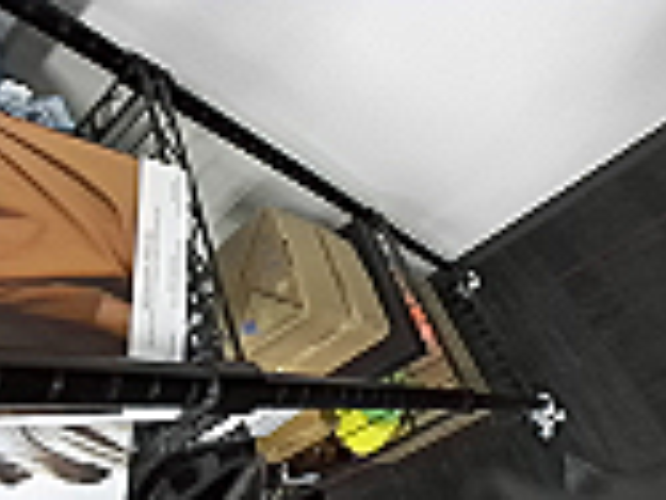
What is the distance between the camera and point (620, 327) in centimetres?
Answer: 102.8
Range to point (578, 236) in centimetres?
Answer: 113.8
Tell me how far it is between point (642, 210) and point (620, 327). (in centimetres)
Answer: 28.4
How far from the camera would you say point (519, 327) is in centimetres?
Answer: 115.2
